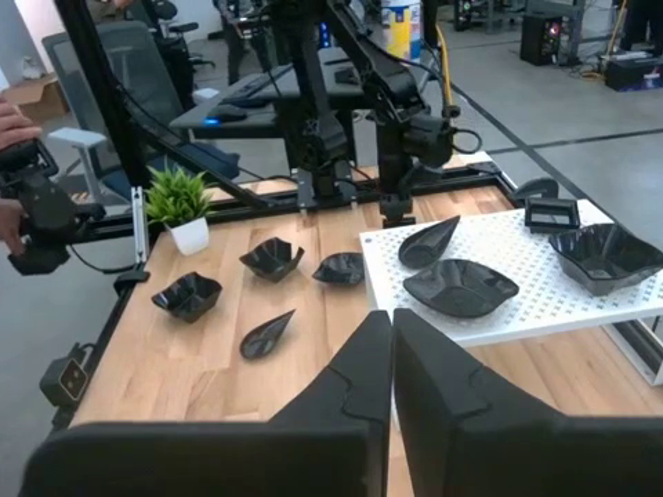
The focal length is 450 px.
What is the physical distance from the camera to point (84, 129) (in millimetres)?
1818

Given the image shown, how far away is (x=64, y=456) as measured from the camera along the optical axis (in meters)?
0.04

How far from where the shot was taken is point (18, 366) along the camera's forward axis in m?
1.84

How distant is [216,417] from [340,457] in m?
0.56

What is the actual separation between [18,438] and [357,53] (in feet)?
5.54

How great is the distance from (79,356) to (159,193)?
0.997ft

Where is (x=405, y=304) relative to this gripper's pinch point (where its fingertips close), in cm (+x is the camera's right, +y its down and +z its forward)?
(6.3, 3.9, 35.8)

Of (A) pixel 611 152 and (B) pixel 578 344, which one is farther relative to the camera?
(A) pixel 611 152

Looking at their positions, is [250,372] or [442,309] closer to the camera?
[442,309]

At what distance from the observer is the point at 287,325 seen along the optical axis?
2.175 ft

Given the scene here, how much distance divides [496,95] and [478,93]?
17.3cm

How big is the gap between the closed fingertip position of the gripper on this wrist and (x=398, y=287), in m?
0.39

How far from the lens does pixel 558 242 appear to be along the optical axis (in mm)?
467

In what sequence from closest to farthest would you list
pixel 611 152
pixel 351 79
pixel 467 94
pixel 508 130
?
1. pixel 351 79
2. pixel 611 152
3. pixel 508 130
4. pixel 467 94

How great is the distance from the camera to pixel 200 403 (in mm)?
563

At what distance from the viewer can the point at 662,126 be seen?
10.051ft

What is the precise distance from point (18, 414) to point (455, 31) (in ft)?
22.30

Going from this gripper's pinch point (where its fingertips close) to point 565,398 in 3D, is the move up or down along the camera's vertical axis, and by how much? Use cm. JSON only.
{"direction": "down", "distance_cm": 15.3}

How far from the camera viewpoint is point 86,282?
2.29 metres

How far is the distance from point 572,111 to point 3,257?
13.279 ft

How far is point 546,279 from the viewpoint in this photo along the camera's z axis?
1.555 feet

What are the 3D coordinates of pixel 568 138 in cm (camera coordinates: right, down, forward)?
(166.5, -77.0, 307.2)

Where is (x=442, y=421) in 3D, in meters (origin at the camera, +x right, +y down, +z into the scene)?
(0.017, 0.026, 0.066)

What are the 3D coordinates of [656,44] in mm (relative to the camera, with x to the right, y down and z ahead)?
(3059, -1914, 4062)

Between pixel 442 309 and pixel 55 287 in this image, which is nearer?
pixel 442 309

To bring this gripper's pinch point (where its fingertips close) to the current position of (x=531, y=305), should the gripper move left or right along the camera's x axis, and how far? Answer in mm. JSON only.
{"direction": "right", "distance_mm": 187}

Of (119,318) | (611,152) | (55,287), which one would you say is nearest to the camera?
(119,318)
